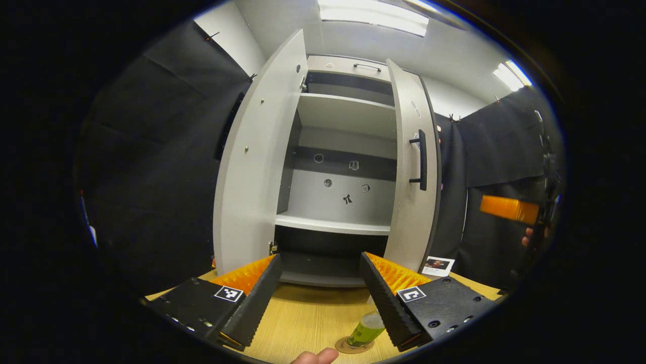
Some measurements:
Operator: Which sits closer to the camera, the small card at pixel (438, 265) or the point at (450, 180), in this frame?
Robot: small card at pixel (438, 265)
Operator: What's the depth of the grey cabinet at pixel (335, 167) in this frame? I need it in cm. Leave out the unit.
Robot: 72.0
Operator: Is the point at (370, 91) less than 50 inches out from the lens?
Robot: Yes.
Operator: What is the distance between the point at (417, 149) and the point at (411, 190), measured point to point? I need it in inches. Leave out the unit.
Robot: 5.2
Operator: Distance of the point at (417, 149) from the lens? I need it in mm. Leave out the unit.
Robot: 386
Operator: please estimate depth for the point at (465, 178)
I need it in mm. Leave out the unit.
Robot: 874
